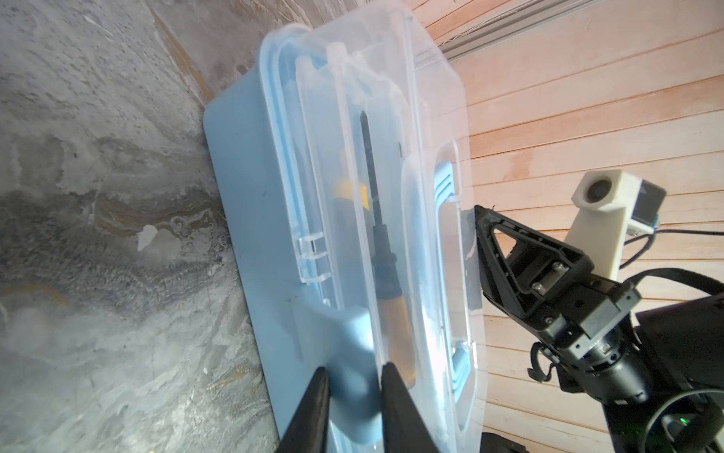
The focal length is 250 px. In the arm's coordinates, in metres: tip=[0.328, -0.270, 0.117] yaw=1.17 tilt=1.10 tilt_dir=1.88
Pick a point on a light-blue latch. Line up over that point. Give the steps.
Light-blue latch: pixel (353, 353)
Spot straight below the gripper: (352, 380)
Error right in the picture ~ -0.007 m
Error up in the picture ~ 0.011 m
Picture right, in the arm's axes = (cos(yaw), sin(yaw)) = (cos(1.17), sin(1.17)) = (0.390, 0.921)
Picture up, in the arm's axes = (-sin(yaw), cos(yaw)) = (-0.921, 0.390)
Move = error right * picture right + error up * picture up = -0.007 * (0.390, 0.921) + 0.011 * (-0.921, 0.390) = (-0.013, -0.002) m
Goal = tip + move = (0.328, -0.270) + (-0.013, -0.002) = (0.315, -0.272) m
Length of the move = sqrt((-0.013)**2 + (-0.002)**2) = 0.013 m
Lined up to begin with (within 0.02 m)? 0.013 < 0.02, so yes
